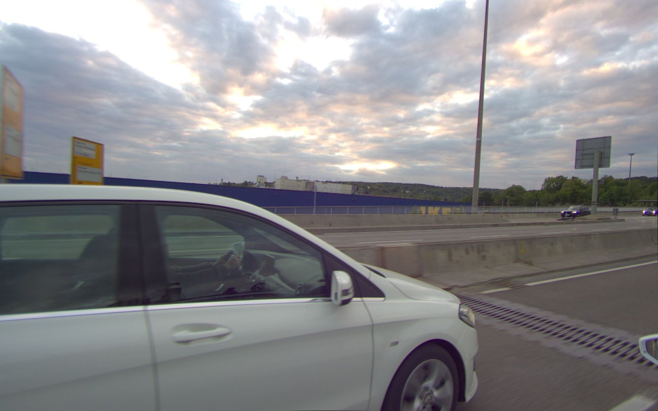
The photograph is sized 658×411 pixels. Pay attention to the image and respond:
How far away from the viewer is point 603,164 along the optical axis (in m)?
34.2

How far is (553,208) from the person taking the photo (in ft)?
181

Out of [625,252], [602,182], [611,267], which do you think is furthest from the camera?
[602,182]

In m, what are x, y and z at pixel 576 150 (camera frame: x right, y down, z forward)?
(26.28, -5.91, 36.15)

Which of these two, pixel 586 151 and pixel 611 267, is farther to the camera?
pixel 586 151

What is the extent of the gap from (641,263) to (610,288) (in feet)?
15.6

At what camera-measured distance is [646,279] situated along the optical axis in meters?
7.53

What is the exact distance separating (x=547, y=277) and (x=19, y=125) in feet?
59.4

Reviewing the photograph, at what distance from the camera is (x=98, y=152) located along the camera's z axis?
2416 centimetres

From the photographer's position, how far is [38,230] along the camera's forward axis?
1398 millimetres

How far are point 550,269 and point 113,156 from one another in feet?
89.9

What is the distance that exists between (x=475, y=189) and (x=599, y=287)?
42.8m

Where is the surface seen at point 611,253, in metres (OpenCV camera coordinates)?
(9.14, 1.43, 11.00)

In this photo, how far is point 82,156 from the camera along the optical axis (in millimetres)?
22627

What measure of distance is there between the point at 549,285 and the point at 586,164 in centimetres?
3672

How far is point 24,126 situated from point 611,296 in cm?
1939

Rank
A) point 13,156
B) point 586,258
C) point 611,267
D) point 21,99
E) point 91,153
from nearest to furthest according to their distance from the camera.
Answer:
point 611,267, point 586,258, point 13,156, point 21,99, point 91,153

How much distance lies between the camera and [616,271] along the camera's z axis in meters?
8.55

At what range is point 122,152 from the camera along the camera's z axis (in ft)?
81.1

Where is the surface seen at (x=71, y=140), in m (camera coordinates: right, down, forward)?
(-16.75, -4.18, 21.76)

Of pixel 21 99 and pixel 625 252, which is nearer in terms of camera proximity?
pixel 625 252

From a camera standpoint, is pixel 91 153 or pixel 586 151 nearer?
pixel 91 153

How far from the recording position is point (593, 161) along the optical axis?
34715mm
